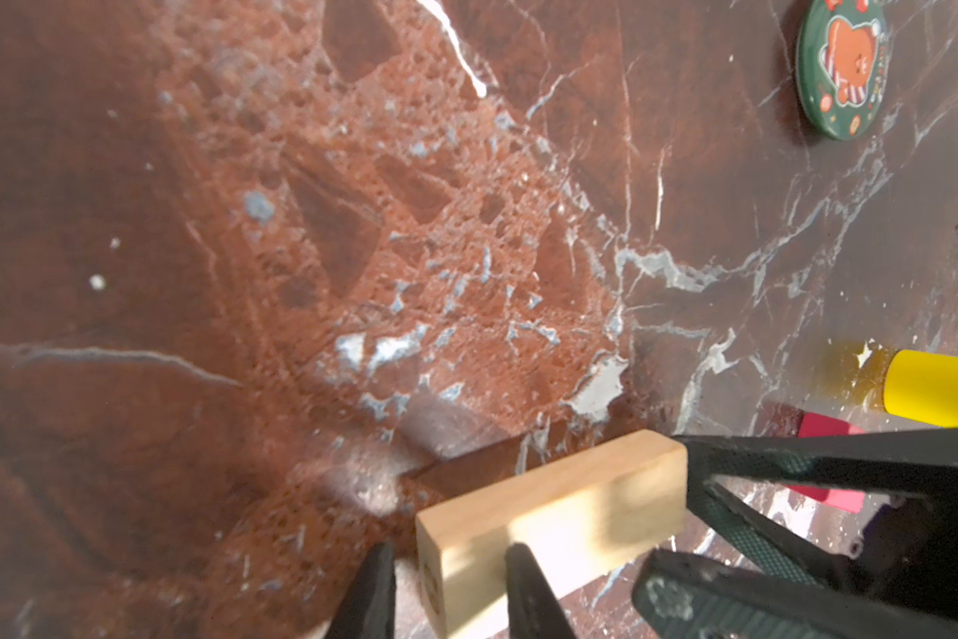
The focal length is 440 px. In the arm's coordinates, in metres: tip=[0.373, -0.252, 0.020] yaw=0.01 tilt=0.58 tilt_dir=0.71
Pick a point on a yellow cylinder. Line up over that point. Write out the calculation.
Yellow cylinder: pixel (940, 389)
Going straight down, the gripper lands at: (452, 575)
Offset right in the image ~ 0.233 m
Offset up in the image ~ 0.014 m
Image right, in the arm's axes = (cos(yaw), sin(yaw)) = (cos(0.01), sin(0.01)) = (1.000, 0.010)
Image up, in the arm's axes = (-sin(yaw), cos(yaw)) = (-0.010, 1.000)
Move = offset right * image right + offset up * image up = 0.233 * (1.000, 0.010) + 0.014 * (-0.010, 1.000) = (0.233, 0.016) m
Goal = tip + move = (0.373, -0.252) + (0.233, 0.016) = (0.606, -0.236) m
Distance to move = sqrt(0.233**2 + 0.016**2) = 0.234 m
Lined up before the move (within 0.02 m)? 0.234 >= 0.02, so no
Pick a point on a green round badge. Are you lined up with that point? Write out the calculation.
Green round badge: pixel (845, 40)
Going straight down, the gripper lands at: (452, 575)
Offset right in the image ~ 0.142 m
Offset up in the image ~ 0.131 m
Image right, in the arm's axes = (cos(yaw), sin(yaw)) = (cos(0.01), sin(0.01)) = (1.000, 0.010)
Image up, in the arm's axes = (-sin(yaw), cos(yaw)) = (-0.010, 1.000)
Move = offset right * image right + offset up * image up = 0.142 * (1.000, 0.010) + 0.131 * (-0.010, 1.000) = (0.141, 0.132) m
Goal = tip + move = (0.373, -0.252) + (0.141, 0.132) = (0.514, -0.120) m
Distance to move = sqrt(0.141**2 + 0.132**2) = 0.193 m
Lined up (within 0.02 m)? 0.193 >= 0.02, so no
